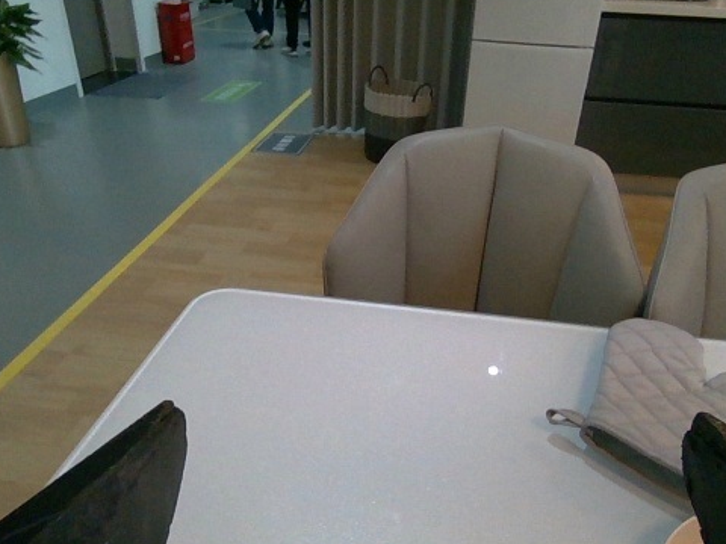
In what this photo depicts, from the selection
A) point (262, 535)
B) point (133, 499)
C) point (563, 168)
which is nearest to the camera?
point (133, 499)

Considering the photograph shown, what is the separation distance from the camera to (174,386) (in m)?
0.66

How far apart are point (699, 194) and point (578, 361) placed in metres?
0.34

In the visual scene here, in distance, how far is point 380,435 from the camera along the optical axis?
59.4 centimetres

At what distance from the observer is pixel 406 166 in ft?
3.05

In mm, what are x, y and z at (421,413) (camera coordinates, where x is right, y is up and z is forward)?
(61, -148, 624)

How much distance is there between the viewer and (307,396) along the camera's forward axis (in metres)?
0.65

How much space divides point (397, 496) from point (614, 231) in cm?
51.9

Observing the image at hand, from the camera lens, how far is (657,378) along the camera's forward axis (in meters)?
0.62

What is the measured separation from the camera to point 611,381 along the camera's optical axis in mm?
617

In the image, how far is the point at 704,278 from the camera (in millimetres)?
834

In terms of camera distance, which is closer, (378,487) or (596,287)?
(378,487)

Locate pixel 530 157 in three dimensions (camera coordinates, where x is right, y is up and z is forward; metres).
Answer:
(0.252, 0.171, 0.910)

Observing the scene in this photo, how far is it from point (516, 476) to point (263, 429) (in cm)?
24.9

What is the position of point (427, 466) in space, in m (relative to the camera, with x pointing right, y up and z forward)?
(0.060, -0.183, 0.558)

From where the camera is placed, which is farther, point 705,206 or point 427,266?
point 427,266

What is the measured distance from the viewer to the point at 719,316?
86.5 cm

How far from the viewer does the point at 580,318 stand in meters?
0.88

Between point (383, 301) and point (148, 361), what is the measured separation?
15.27 inches

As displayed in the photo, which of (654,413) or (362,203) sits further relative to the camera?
(362,203)

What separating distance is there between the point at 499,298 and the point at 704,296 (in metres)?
0.29

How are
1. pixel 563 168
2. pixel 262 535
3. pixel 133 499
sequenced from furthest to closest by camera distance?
pixel 563 168 → pixel 262 535 → pixel 133 499

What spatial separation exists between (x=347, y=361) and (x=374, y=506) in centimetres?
21.1
